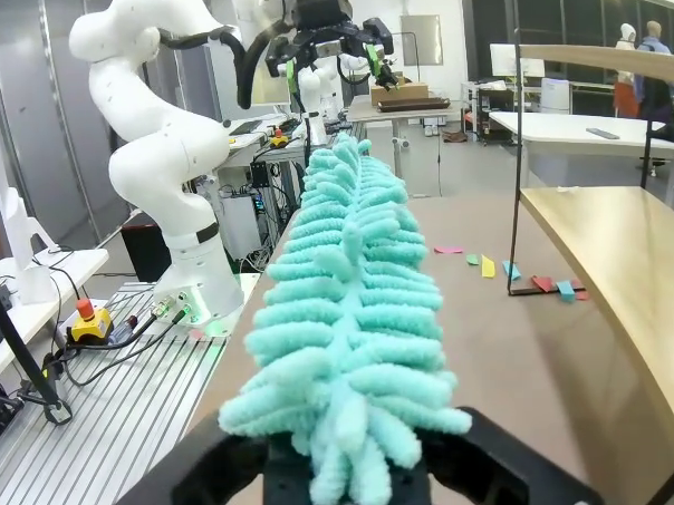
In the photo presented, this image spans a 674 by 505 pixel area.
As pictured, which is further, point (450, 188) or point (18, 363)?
point (450, 188)

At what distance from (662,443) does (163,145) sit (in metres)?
0.839

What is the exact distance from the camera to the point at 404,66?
541.5cm

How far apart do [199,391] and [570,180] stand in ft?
10.915

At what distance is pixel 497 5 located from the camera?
475.9 cm

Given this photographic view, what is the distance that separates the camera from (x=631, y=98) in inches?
153.16

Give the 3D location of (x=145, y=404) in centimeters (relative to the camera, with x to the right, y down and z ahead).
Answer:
(-33.7, 26.6, 61.9)

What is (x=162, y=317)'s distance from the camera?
76.7 centimetres

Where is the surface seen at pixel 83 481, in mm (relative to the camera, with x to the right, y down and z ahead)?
(-398, 357, 468)

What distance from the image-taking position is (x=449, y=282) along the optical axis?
59.7 cm

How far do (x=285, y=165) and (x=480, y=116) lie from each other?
3.244 metres

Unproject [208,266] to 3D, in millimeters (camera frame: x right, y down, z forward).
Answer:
(-257, 29, 776)

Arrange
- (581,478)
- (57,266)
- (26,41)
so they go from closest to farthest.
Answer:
(581,478)
(57,266)
(26,41)

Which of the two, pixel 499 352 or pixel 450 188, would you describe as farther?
pixel 450 188

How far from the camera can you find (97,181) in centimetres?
352.2

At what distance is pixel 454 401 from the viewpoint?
39.5cm

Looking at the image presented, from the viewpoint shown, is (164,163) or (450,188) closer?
(164,163)

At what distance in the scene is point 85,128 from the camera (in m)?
3.235

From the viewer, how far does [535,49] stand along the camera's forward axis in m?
0.341

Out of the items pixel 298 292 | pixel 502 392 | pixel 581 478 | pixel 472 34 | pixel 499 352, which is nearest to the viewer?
pixel 298 292

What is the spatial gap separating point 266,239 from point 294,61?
6.679 feet

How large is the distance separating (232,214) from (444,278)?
6.447ft

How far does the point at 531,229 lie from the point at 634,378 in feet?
1.315
